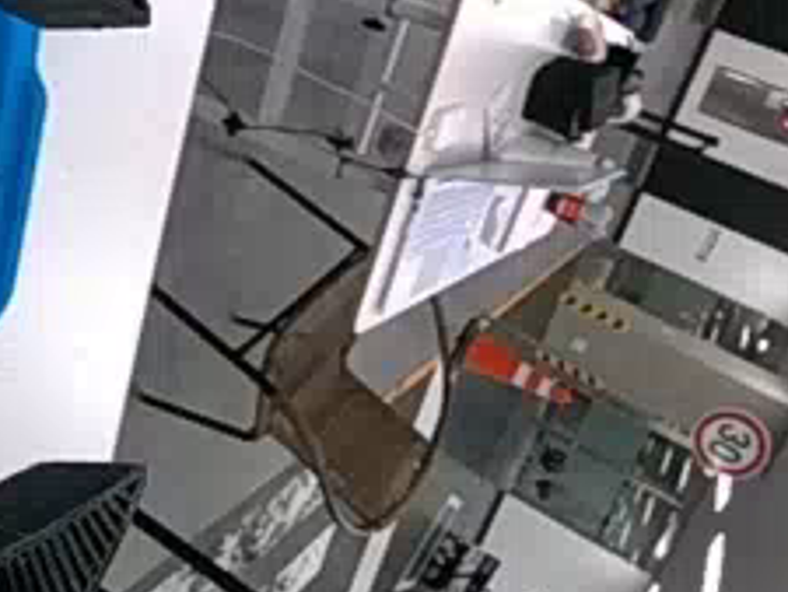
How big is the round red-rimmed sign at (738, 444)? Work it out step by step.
True span ≈ 44.1 cm
Opposite edges: (695, 444), (772, 444)
Apparent span = 772 − 695 = 77 px
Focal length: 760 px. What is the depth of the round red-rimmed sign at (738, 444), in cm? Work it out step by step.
Distance from the camera = focal length × true span / apparent span = 760 × 44.1 / 77 = 435.3 cm
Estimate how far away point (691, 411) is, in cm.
779.9
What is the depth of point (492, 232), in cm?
160.4
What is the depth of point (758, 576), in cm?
602.7
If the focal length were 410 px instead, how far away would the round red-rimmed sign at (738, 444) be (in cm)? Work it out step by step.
Distance from the camera = focal length × true span / apparent span = 410 × 44.1 / 77 = 234.8 cm
